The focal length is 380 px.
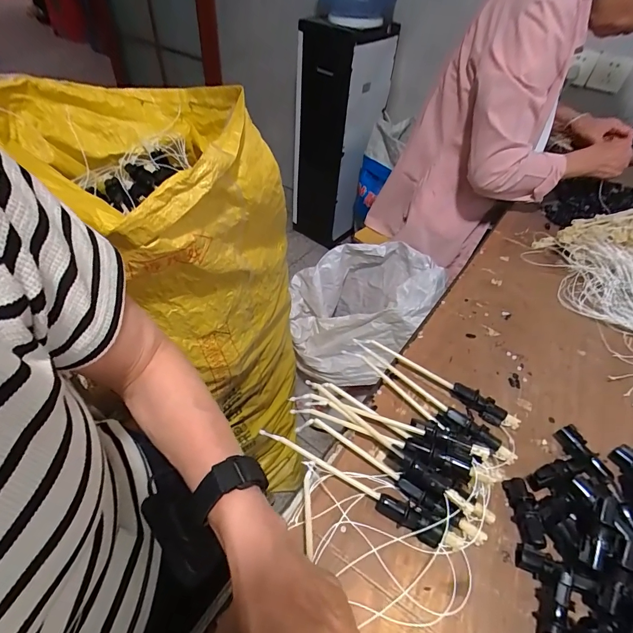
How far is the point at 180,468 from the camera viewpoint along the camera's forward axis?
305 mm

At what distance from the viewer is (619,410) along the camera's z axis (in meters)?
0.495

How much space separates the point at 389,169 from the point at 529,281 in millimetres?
783

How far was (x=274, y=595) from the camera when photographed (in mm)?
248

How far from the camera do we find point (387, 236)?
1.036 m

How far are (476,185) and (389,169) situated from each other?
610mm

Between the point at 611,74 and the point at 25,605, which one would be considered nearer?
the point at 25,605

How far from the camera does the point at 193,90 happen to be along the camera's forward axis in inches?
23.81

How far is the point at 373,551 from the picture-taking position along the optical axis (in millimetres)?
359

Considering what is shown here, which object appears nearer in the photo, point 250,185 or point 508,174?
point 250,185

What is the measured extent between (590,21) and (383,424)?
791 mm

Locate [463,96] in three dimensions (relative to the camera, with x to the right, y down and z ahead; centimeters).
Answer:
(27.9, -41.6, 72.6)

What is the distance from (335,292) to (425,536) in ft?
2.266

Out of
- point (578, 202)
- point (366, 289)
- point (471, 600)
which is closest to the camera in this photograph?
point (471, 600)

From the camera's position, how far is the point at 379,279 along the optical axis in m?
1.016

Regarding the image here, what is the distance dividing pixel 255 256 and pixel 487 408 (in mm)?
366

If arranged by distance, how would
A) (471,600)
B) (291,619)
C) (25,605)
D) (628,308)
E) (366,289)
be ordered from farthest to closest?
(366,289)
(628,308)
(471,600)
(291,619)
(25,605)

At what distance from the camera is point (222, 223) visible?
44.2 centimetres

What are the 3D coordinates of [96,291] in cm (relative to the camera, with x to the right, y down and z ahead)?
(-14.9, -1.7, 26.0)

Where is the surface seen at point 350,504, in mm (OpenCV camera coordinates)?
(35, 192, 390)

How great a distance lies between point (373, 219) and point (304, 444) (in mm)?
675

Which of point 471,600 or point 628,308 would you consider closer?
point 471,600

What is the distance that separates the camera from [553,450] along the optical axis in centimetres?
45.1
